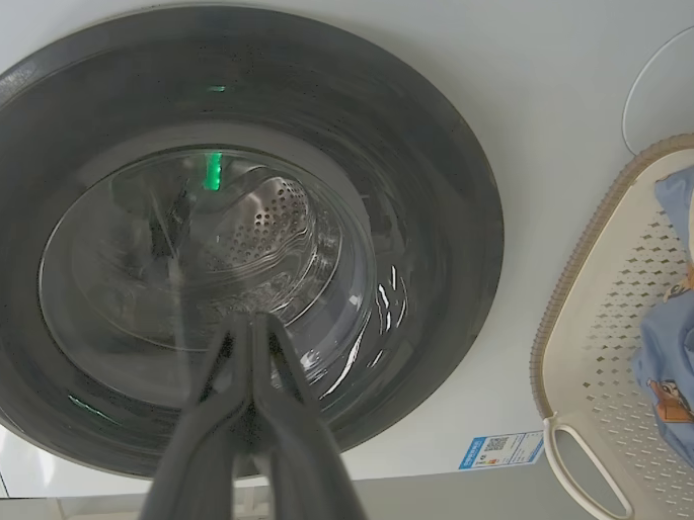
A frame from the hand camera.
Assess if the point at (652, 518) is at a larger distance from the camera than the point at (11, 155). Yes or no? yes
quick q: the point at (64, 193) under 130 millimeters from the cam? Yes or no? no
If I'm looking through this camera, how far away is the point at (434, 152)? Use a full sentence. The photo places the point at (434, 152) at a depth of 358 millimeters.
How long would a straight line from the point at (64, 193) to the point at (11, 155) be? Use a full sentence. A straight line from the point at (64, 193) to the point at (11, 155) would be 50 millimeters long.
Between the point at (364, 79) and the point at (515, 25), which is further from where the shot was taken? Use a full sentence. Of the point at (515, 25) and the point at (364, 79), the more distant from the viewpoint is the point at (515, 25).
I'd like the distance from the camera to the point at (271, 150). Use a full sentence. Looking through the camera, the point at (271, 150) is about 359 millimeters away.
